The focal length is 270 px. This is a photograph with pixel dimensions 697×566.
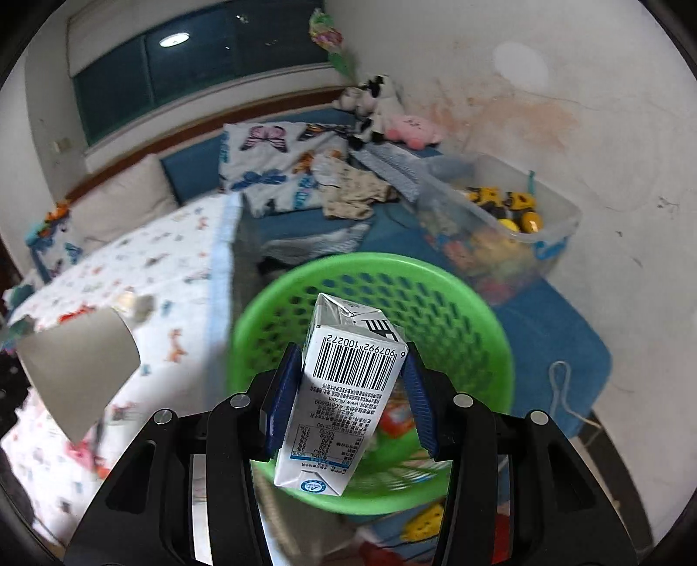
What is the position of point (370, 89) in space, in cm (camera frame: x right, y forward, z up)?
(8.9, 99.1, 86.3)

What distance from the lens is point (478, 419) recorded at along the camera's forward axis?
6.5 cm

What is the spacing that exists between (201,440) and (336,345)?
63 millimetres

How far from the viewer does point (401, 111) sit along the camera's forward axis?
3.332 ft

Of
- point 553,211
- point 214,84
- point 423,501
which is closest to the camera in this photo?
point 423,501

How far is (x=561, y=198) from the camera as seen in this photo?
1.757ft

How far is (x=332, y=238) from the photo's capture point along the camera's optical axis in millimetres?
887

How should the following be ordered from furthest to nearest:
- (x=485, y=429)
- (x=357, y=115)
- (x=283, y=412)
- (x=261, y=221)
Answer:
1. (x=357, y=115)
2. (x=261, y=221)
3. (x=283, y=412)
4. (x=485, y=429)

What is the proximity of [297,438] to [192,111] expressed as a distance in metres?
2.06

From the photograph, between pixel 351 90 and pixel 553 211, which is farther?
pixel 351 90

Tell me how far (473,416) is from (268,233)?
0.99 metres

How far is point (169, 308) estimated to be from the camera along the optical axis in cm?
30.4

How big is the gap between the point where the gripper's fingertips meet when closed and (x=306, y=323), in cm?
21.8

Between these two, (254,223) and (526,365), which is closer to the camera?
(526,365)

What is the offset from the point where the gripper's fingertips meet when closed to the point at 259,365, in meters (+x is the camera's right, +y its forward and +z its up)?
(-0.096, 0.132, -0.052)

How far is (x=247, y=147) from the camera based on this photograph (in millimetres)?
1019

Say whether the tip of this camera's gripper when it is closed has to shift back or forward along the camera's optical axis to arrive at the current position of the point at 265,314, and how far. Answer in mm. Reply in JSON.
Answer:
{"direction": "forward", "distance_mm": 149}

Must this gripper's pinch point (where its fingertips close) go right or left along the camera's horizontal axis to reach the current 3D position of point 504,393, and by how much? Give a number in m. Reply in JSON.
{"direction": "right", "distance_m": 0.135}

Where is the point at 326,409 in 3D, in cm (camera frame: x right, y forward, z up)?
(-1.1, 11.1, -5.7)

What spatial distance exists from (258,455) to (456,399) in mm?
63

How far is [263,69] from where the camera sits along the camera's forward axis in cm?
145.6

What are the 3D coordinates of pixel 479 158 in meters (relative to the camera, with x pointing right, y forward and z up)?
(0.444, 0.781, 0.422)

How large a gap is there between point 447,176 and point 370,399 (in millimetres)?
826

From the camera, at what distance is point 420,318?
343mm

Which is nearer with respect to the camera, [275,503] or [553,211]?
[275,503]

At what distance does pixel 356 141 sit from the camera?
3.742ft

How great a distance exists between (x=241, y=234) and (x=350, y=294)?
257 millimetres
